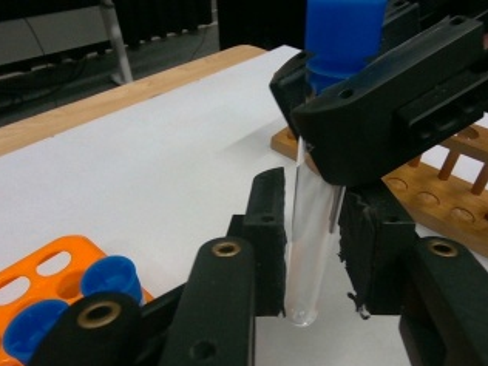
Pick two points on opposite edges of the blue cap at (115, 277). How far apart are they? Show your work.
Actual span ≈ 1.7 cm
Edge pixels: (83, 273), (138, 281)
Span in the image = √((138 - 83)² + (281 - 273)²) = 56 px
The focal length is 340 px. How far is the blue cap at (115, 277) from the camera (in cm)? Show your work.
Distance = focal length × actual span / span in the image = 340 × 1.7 / 56 = 10.3 cm
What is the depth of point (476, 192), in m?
0.302
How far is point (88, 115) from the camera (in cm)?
43.1
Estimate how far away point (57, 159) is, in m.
0.330
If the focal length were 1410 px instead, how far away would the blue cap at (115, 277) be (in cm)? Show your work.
Distance = focal length × actual span / span in the image = 1410 × 1.7 / 56 = 42.8 cm
